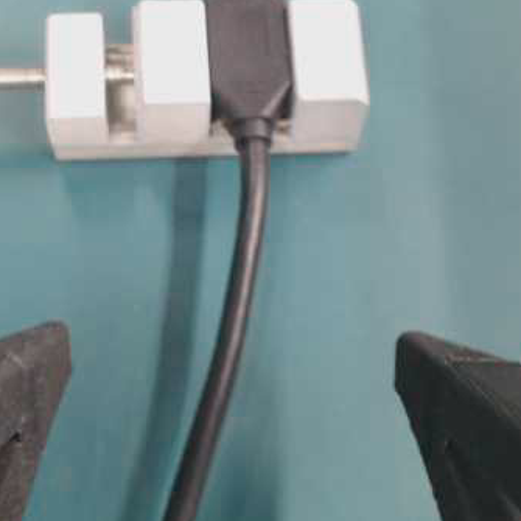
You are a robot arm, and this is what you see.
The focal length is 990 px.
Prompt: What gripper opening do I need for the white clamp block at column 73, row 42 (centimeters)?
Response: 1.2 cm

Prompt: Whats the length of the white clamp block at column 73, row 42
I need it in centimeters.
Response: 2.8 cm

